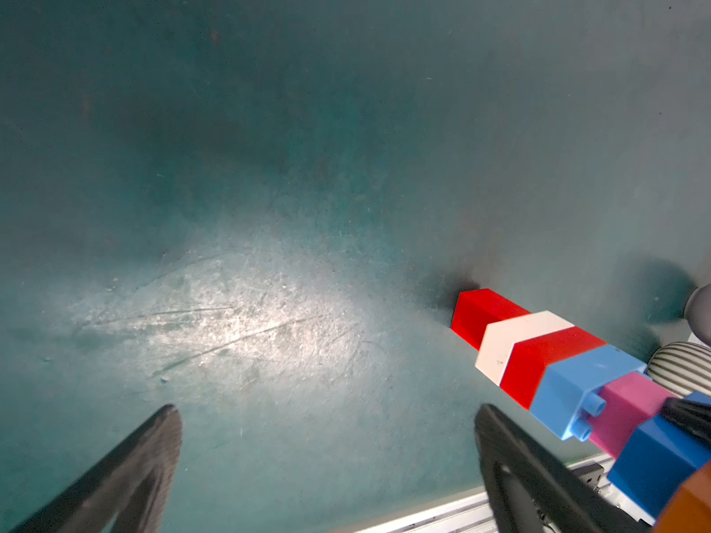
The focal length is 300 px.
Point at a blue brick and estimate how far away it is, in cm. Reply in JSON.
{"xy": [567, 400], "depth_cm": 15.4}
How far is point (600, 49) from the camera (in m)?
0.227
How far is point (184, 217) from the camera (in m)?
0.138
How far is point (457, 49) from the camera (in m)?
0.175
